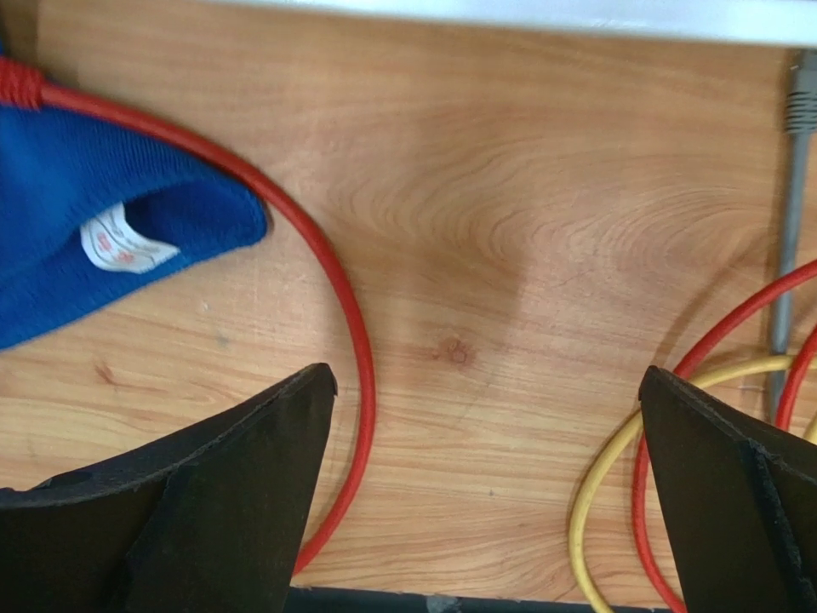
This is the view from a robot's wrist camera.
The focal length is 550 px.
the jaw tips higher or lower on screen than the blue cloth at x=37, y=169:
lower
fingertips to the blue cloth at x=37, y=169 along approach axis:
0.064 m
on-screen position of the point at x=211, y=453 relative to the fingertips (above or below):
below
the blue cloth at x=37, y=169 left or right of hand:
left
